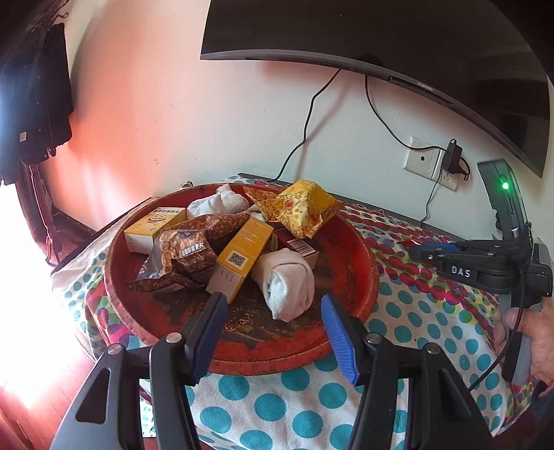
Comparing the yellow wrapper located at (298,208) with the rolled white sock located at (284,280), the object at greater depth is the yellow wrapper.
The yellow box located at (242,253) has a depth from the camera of 0.198 m.
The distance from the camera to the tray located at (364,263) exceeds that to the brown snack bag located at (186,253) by 0.091 m.
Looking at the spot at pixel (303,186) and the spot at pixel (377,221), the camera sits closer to the spot at pixel (303,186).
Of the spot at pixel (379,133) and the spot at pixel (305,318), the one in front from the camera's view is the spot at pixel (305,318).
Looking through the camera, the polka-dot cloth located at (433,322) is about 0.207 m away.
